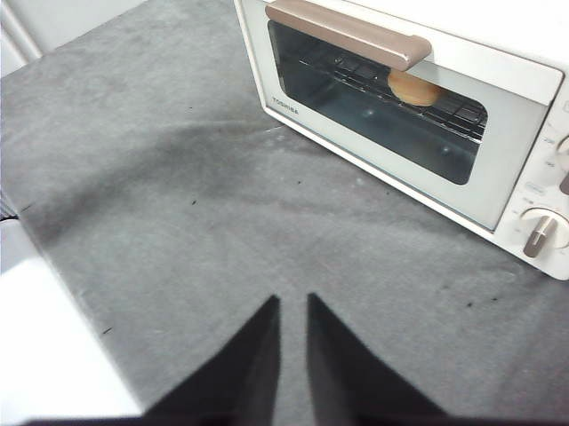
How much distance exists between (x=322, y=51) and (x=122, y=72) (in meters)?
0.352

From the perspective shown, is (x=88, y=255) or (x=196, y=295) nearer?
(x=196, y=295)

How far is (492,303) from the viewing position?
0.347 metres

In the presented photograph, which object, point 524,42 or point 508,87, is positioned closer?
point 524,42

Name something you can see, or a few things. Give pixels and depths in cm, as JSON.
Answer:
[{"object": "TOSHIBA logo", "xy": [284, 105], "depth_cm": 46.8}]

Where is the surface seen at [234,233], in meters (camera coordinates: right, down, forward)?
(-0.061, 0.024, 0.429)

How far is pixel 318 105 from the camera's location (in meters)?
0.493

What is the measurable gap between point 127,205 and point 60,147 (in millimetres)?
167

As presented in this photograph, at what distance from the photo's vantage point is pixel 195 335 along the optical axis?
1.209 feet

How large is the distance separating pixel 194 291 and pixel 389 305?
0.187m

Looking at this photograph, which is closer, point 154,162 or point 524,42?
point 524,42

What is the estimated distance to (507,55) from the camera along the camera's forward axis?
0.231m

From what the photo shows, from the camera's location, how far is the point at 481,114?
27.9cm

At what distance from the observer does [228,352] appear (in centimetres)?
8.7

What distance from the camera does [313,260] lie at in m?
0.396

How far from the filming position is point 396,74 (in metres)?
0.355

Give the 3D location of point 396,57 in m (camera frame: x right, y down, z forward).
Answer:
(0.067, -0.098, 0.255)

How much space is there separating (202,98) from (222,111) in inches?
1.77
